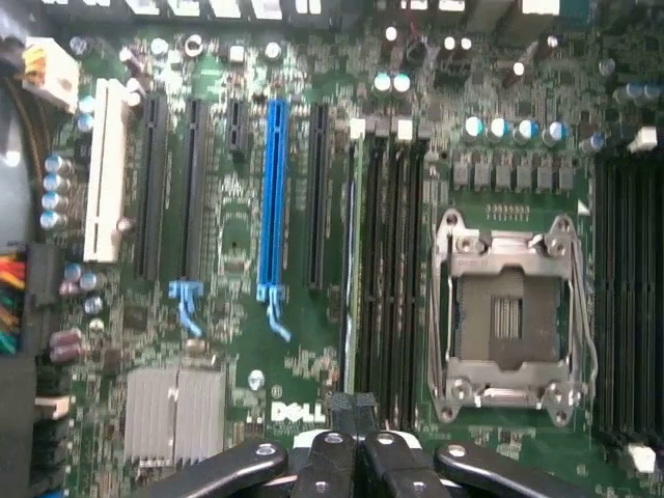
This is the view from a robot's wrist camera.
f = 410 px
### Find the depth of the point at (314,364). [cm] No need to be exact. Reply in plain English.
The depth of the point at (314,364) is 20 cm.

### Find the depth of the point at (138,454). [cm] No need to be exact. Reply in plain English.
The depth of the point at (138,454) is 19 cm.

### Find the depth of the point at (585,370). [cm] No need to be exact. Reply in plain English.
The depth of the point at (585,370) is 20 cm.

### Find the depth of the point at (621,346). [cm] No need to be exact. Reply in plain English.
The depth of the point at (621,346) is 20 cm.

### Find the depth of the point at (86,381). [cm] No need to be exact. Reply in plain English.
The depth of the point at (86,381) is 20 cm.

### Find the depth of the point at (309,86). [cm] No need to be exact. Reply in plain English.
The depth of the point at (309,86) is 21 cm.

